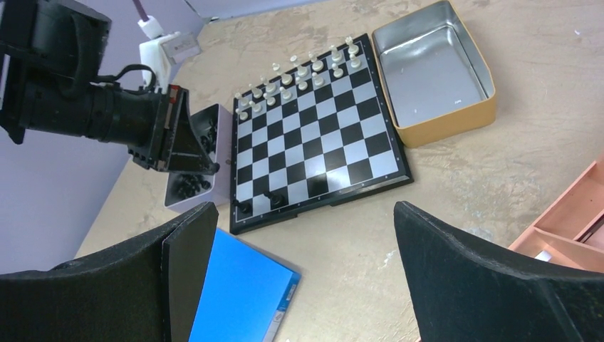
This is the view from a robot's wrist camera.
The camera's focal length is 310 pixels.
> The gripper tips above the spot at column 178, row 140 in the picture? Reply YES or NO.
NO
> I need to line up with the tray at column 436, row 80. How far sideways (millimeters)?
182 millimeters to the right
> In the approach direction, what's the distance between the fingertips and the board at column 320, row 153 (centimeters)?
22.8 centimeters
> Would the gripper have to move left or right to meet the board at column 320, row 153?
right
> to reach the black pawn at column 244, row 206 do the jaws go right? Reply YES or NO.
NO
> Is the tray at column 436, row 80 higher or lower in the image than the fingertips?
higher
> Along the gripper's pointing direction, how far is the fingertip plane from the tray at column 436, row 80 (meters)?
0.291 meters
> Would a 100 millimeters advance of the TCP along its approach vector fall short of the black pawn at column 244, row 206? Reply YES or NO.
YES
